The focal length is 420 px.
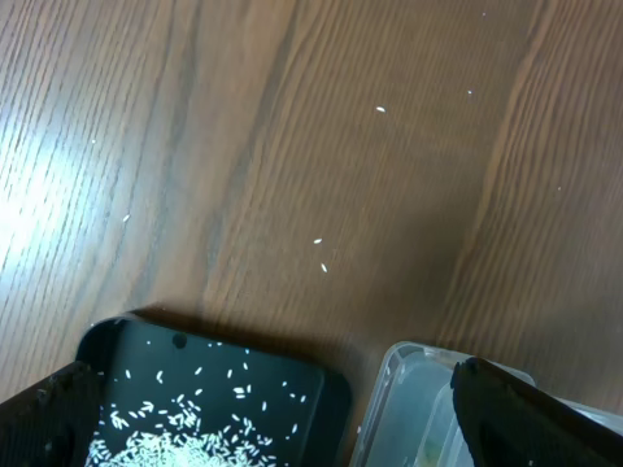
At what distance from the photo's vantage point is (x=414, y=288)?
347 millimetres

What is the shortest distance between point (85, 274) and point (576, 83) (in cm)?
42.1

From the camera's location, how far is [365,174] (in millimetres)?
331

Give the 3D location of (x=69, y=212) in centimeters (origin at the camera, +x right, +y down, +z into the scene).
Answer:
(-16.9, -1.5, 27.8)

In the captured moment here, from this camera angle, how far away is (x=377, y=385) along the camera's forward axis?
0.345m

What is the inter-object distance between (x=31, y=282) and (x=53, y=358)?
5.7cm

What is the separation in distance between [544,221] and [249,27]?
28.7cm

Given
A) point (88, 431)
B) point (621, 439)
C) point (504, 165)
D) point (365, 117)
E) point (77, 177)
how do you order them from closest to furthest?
point (621, 439), point (88, 431), point (77, 177), point (365, 117), point (504, 165)

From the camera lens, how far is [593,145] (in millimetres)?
381

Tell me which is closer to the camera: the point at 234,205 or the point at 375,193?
the point at 234,205

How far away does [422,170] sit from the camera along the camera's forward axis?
0.342 metres

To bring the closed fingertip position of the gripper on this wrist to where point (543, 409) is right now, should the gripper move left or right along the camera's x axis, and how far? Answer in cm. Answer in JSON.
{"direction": "right", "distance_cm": 4.8}

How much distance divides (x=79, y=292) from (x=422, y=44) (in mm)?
317

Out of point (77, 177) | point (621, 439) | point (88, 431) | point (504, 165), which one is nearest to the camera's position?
point (621, 439)

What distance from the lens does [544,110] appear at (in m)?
0.367

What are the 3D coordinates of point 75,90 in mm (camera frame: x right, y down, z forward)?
(-162, -99, 275)

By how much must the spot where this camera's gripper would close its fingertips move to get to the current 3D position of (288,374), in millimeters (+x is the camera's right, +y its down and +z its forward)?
(-8, 74, 227)

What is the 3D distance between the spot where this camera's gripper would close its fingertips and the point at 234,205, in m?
0.224

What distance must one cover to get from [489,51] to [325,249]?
20.8 cm

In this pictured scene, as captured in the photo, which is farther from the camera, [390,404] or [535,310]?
[535,310]

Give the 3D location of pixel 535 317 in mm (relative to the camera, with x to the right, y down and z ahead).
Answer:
(190, 72, 377)

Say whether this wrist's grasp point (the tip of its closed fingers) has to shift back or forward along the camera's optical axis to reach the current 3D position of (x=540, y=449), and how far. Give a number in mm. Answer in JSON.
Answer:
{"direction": "back", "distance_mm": 24}

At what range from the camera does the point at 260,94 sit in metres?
0.307

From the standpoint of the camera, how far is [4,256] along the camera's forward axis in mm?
269

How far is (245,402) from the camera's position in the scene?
31.5cm

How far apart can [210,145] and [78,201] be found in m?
0.101

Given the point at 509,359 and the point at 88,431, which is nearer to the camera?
the point at 88,431
